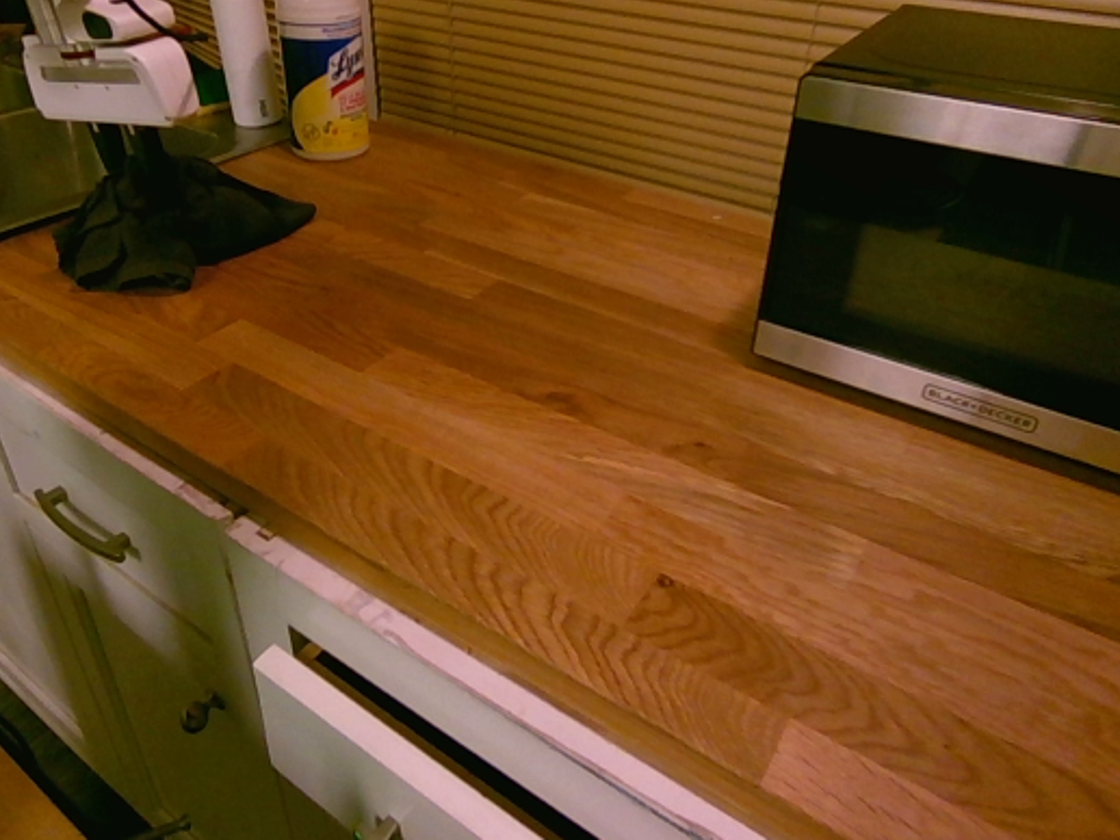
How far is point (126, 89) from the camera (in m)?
0.774
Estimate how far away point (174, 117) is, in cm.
76.8
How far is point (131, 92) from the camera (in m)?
0.773
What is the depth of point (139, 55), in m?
0.736
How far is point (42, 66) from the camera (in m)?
0.825
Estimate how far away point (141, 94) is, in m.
0.766
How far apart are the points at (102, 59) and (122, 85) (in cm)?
2.7
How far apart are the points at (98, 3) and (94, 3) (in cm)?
0.3
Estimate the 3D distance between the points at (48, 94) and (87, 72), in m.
0.072
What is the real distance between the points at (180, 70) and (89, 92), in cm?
10.6
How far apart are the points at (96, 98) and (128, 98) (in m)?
0.048
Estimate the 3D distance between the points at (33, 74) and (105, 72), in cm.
10.7
